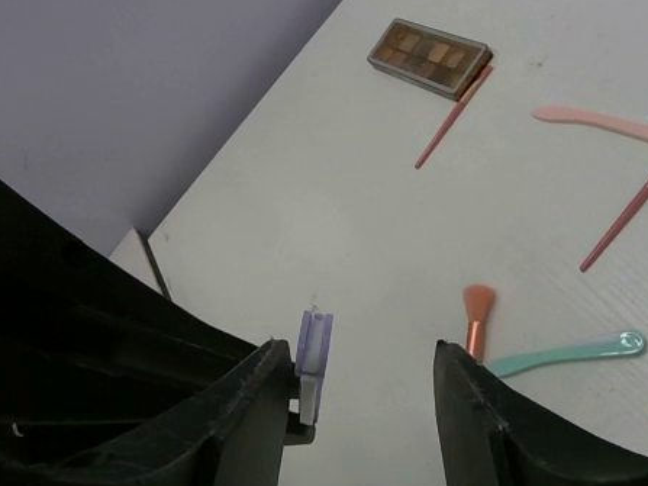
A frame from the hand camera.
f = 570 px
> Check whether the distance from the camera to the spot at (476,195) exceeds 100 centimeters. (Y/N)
N
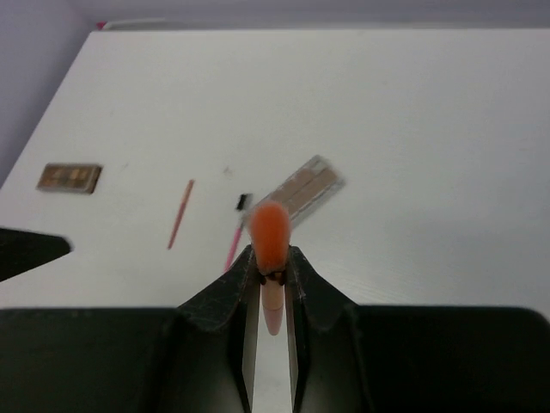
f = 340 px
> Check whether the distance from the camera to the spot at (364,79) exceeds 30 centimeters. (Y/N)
Y
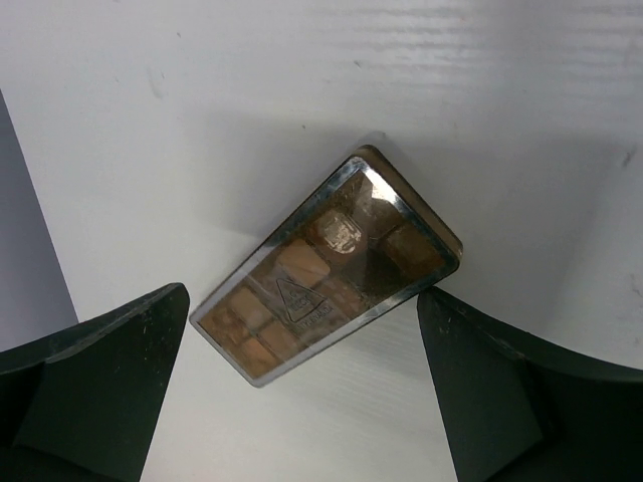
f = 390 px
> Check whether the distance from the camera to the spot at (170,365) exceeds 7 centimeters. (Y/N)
Y
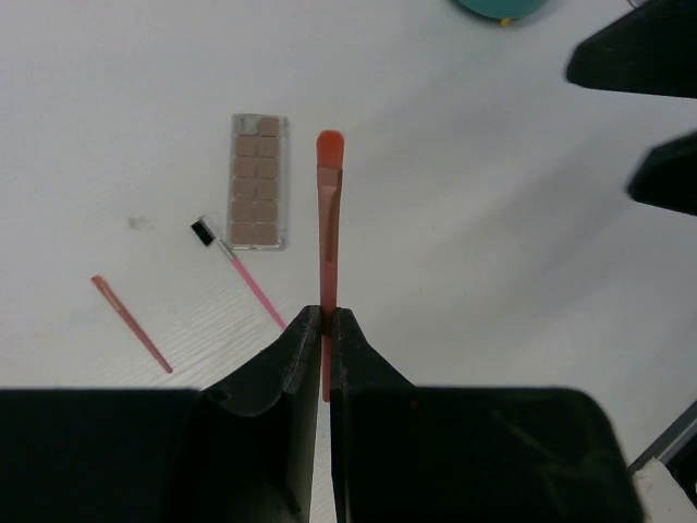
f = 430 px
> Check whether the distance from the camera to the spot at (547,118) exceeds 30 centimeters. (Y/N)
Y
